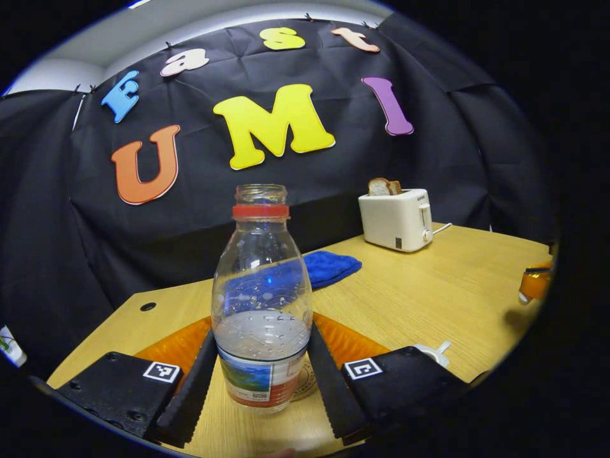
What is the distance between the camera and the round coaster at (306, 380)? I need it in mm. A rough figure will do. It's roughly 159 millimetres from the lens.
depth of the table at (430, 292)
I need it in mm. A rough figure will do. That's 294 millimetres.
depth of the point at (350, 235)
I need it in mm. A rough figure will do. The point at (350, 235) sits about 671 millimetres away.
